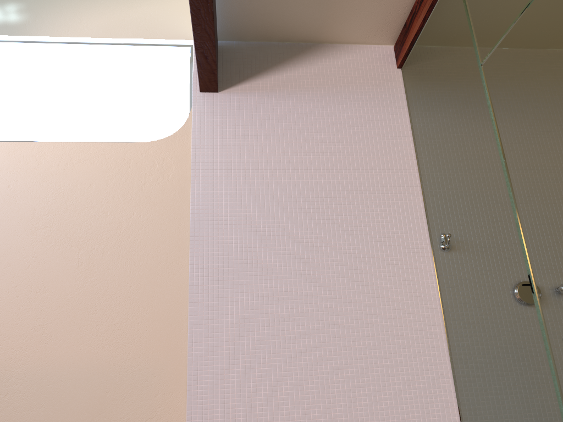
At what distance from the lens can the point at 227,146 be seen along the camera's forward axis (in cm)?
228

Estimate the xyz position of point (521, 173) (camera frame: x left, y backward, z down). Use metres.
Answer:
(-0.74, -1.49, -0.18)

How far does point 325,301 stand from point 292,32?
1.39 meters

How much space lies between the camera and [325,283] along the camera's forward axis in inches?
82.0

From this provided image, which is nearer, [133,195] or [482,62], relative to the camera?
[482,62]

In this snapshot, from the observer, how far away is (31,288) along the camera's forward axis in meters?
1.97

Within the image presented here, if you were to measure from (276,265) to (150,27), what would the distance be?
1.44 meters

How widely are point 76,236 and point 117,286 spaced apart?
0.94 ft

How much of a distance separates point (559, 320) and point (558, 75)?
67 cm

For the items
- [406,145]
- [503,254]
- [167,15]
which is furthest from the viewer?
[167,15]

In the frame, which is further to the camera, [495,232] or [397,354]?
[397,354]

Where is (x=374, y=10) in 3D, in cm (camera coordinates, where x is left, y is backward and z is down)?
(-45, -237, -107)

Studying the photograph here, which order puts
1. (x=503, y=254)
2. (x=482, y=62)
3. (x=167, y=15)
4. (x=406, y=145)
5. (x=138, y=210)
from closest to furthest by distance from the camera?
(x=503, y=254) < (x=482, y=62) < (x=138, y=210) < (x=406, y=145) < (x=167, y=15)

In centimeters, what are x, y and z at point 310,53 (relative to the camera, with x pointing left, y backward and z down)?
(-15, -255, -92)

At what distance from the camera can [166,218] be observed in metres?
2.12

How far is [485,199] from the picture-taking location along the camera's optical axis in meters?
1.71

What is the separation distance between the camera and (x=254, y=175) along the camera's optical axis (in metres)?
2.23

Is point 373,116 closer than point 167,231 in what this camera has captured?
No

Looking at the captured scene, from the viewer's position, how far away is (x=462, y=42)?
1.88 metres

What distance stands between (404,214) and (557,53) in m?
1.01

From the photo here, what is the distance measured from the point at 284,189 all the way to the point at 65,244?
0.97 m

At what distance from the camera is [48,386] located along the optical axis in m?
1.86

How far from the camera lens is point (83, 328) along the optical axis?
76.2 inches
